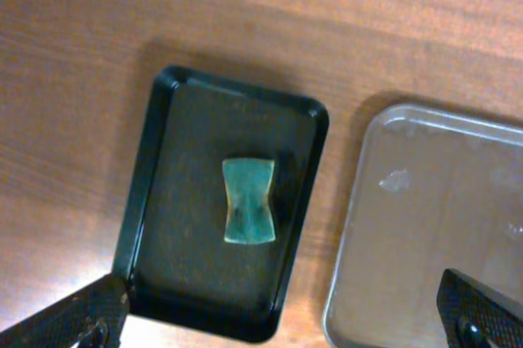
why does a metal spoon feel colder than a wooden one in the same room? metal conducts heat away from your hand faster than wood does.
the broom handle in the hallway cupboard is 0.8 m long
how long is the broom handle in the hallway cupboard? 0.8 m
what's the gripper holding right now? nothing
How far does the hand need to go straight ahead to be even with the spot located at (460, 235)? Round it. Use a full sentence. Only counting the approach direction, the spot located at (460, 235) is forward of the fingertip plane by 9 in.
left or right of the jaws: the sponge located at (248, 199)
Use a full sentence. Horizontally, the sponge located at (248, 199) is offset from the gripper to the left.
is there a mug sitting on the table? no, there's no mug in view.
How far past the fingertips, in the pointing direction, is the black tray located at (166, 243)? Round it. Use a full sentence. Counting only the direction the gripper points, the black tray located at (166, 243) is ahead of the jaw tips by 9 in.
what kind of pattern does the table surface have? wood grain
